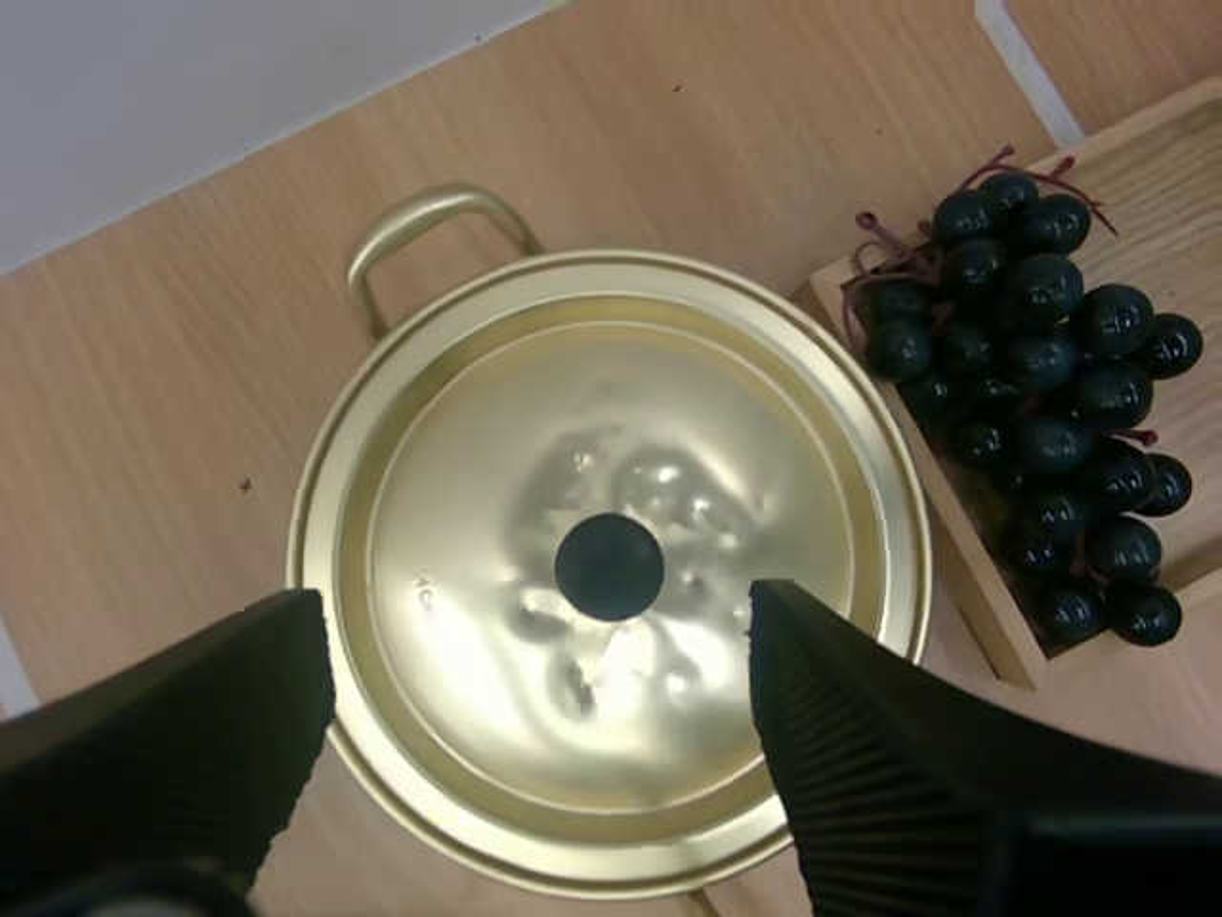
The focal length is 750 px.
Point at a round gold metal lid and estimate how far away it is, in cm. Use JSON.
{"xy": [569, 749], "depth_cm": 19.8}
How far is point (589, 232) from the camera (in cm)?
28.8
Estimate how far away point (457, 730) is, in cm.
19.9
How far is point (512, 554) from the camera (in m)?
0.198
